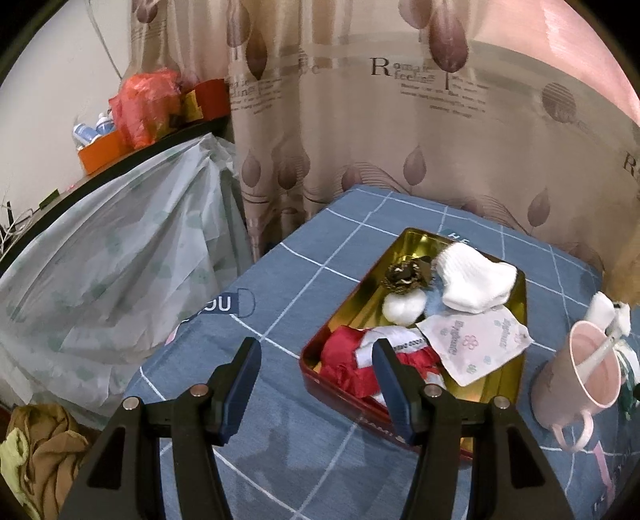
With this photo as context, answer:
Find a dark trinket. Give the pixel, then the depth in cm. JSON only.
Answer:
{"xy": [404, 274], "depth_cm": 23.6}

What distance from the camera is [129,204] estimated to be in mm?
448

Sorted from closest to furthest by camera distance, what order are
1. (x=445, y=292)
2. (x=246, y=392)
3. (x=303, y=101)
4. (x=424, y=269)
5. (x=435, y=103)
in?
(x=246, y=392) < (x=445, y=292) < (x=424, y=269) < (x=435, y=103) < (x=303, y=101)

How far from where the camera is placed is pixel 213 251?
662mm

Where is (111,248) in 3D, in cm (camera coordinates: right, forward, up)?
(-49.1, 43.5, 6.6)

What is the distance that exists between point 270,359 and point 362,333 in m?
0.10

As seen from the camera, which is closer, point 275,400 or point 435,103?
point 275,400

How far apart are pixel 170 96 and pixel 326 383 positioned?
2.456 ft

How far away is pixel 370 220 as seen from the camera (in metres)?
0.41

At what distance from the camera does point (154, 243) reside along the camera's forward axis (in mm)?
532

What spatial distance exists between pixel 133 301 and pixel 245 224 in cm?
39.8

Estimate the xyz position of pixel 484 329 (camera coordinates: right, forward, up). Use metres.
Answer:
(0.149, 0.177, -0.048)

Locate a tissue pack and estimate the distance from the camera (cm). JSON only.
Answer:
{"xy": [476, 340], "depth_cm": 17.5}

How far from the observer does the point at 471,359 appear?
0.17m

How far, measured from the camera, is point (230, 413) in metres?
0.07

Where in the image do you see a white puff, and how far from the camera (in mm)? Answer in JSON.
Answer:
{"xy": [402, 308], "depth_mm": 230}

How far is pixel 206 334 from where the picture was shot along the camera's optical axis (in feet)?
0.82

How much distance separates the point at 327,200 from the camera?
0.58 m

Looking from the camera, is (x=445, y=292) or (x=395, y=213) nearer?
(x=445, y=292)

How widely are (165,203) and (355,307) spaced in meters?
0.56

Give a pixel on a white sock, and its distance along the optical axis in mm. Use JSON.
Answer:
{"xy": [474, 282], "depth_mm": 195}
